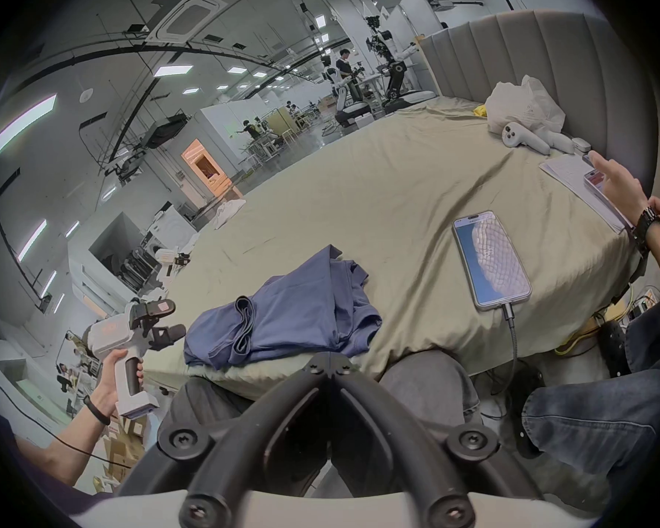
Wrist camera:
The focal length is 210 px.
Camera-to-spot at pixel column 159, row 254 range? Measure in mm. 920
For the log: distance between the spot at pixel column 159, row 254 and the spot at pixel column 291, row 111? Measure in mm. 6747
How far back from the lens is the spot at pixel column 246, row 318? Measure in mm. 345
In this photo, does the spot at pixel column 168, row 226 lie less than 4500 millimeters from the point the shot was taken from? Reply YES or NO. YES
